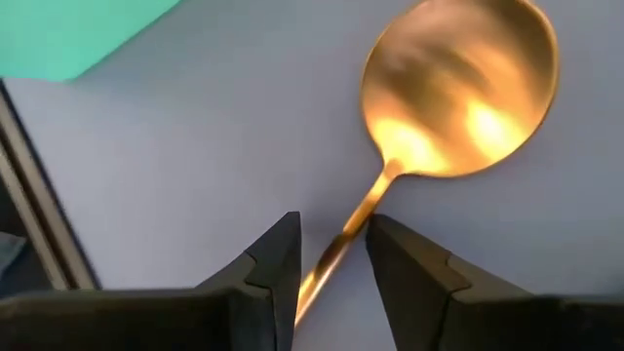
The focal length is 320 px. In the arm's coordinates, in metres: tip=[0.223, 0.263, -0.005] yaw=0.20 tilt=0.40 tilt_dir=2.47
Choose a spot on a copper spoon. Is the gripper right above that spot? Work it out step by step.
Copper spoon: pixel (460, 77)
Going straight down, the gripper lands at: (342, 229)
Gap right in the picture ≈ 0.037 m
Gap up in the picture ≈ 0.050 m
Picture right, in the arm's axes = (cos(yaw), sin(yaw)) = (cos(0.20), sin(0.20)) = (0.980, 0.199)
Picture up, in the arm's axes = (-sin(yaw), cos(yaw)) = (-0.199, 0.980)
Move = gap right × picture right + gap up × picture up = 0.037 × (0.980, 0.199) + 0.050 × (-0.199, 0.980) = (0.026, 0.056) m
New position = tip + move = (0.223, 0.263) + (0.026, 0.056) = (0.249, 0.319) m
Length of the move = √(0.026² + 0.056²) = 0.062 m
Lined up (within 0.02 m)? 0.062 ≥ 0.02, so no
